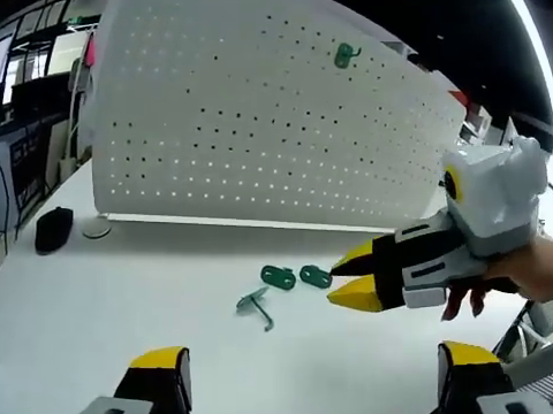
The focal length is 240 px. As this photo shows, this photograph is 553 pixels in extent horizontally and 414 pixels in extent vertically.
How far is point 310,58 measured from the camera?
31.3 centimetres

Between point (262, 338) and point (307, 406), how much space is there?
8.3 cm

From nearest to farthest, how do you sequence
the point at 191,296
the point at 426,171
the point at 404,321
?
the point at 191,296, the point at 404,321, the point at 426,171

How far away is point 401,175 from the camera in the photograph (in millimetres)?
468

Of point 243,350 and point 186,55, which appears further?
point 186,55

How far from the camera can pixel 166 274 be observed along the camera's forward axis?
26.9 centimetres

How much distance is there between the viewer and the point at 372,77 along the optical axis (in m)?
0.349

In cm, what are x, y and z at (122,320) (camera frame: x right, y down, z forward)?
(-16.2, 10.6, 19.2)

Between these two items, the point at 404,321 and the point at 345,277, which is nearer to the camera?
the point at 404,321

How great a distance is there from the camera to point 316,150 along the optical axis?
391 millimetres

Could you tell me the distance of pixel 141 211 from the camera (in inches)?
13.68

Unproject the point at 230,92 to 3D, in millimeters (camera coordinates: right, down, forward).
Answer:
(-67, -160, 311)

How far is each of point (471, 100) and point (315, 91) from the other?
4.825 m

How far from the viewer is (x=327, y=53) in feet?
1.031

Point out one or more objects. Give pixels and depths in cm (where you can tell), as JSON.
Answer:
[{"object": "black mouse", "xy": [52, 238]}, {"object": "upright white pegboard", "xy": [241, 123], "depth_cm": 33.8}, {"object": "white table", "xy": [114, 319], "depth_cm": 19.0}]

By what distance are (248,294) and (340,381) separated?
14.3 cm

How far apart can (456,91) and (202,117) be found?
468.0cm

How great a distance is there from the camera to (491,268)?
0.382ft
